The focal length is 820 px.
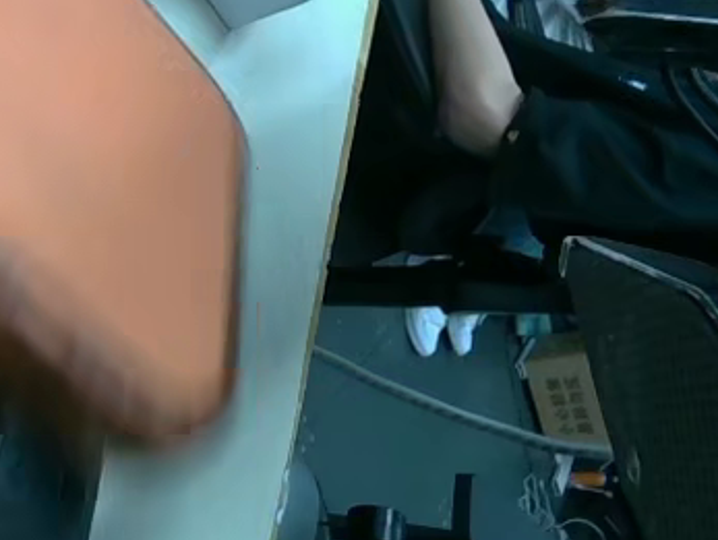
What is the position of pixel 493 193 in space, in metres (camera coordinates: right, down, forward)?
(0.136, -0.079, 0.856)

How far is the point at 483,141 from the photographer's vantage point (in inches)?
33.52

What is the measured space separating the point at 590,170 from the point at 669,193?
8.6 cm

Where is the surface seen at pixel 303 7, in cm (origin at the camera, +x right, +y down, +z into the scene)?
(-2.0, -9.3, 28.2)

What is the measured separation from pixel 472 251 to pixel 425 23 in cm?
24.3

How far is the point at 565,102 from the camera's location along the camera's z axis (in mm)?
880

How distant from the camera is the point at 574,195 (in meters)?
0.860

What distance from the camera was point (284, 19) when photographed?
0.269 metres

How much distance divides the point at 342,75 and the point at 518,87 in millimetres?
601

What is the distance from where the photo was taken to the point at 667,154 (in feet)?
2.925

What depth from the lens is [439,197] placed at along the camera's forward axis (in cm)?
85.9

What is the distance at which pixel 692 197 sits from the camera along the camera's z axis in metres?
0.883

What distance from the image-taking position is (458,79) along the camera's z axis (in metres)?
0.844

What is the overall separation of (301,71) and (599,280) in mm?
191

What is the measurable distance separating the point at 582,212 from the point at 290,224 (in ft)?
2.177

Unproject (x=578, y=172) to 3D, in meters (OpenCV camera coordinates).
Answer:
(0.223, -0.101, 0.865)

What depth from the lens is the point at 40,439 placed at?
0.225 ft
